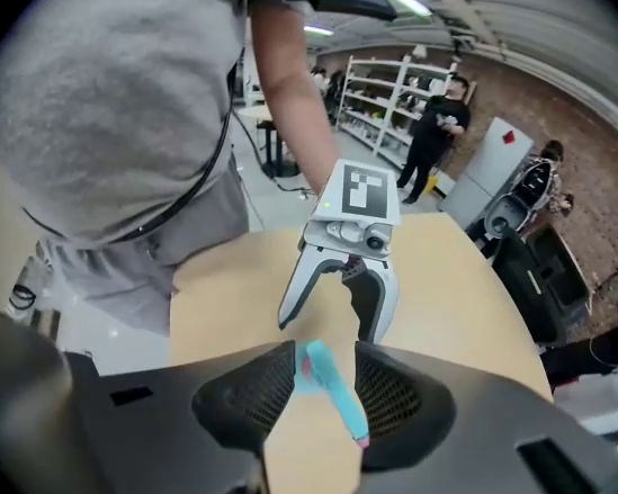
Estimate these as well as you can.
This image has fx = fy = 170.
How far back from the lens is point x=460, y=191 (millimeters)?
About 1767 mm
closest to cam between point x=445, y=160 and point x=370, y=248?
Point x=370, y=248
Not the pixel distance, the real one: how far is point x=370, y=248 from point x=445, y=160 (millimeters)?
About 3401 mm
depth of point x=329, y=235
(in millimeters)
About 172 mm
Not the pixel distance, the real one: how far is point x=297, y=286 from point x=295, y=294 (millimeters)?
About 8 mm
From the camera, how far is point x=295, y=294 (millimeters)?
About 157 mm
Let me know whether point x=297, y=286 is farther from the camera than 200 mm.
No
